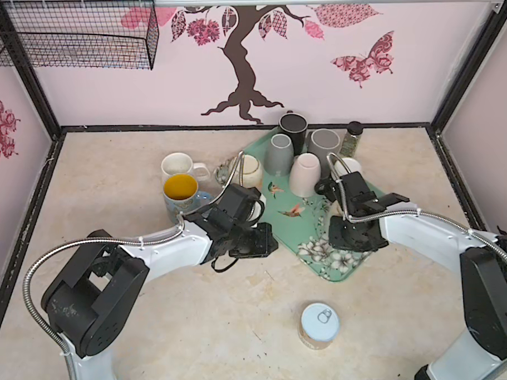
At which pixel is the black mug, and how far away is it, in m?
(293, 123), 1.111 m
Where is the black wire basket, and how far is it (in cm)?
(48, 16), 95.0 cm
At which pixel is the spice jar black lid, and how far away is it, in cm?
(349, 146), 112.6 cm
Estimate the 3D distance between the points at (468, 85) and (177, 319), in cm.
99.5
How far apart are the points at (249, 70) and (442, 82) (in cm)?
57.8
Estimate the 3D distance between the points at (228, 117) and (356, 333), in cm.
69.2
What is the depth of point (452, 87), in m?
1.164
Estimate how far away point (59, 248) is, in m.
0.475
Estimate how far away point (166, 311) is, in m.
0.882
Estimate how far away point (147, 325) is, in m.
0.879
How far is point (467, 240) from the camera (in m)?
0.525
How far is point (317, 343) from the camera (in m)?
0.807
